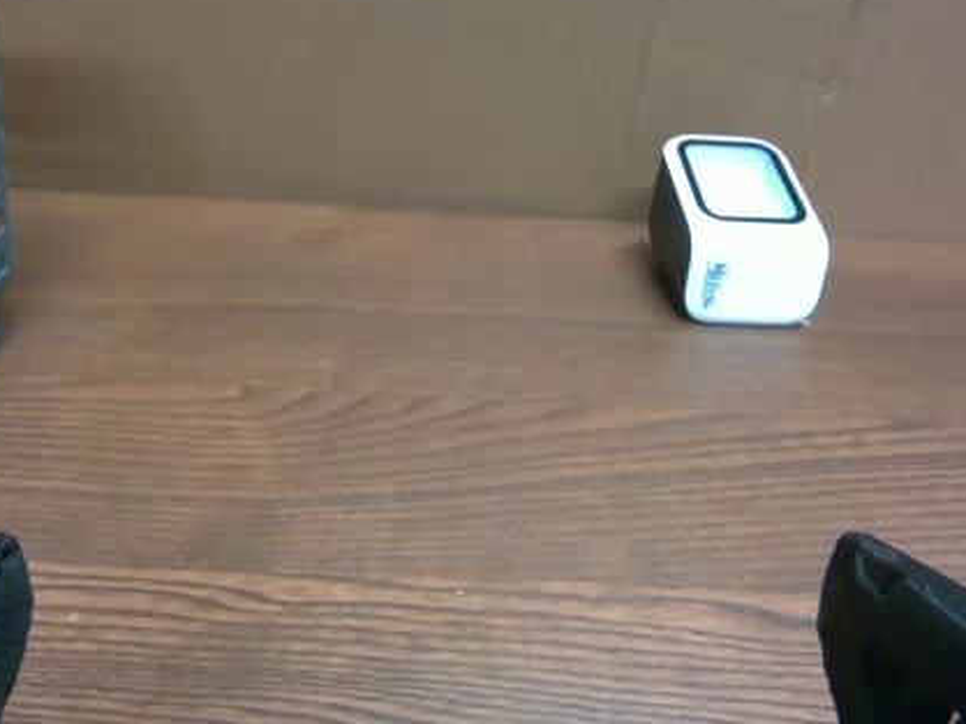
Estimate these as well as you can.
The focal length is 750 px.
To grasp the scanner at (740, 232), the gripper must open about 10.9 cm.
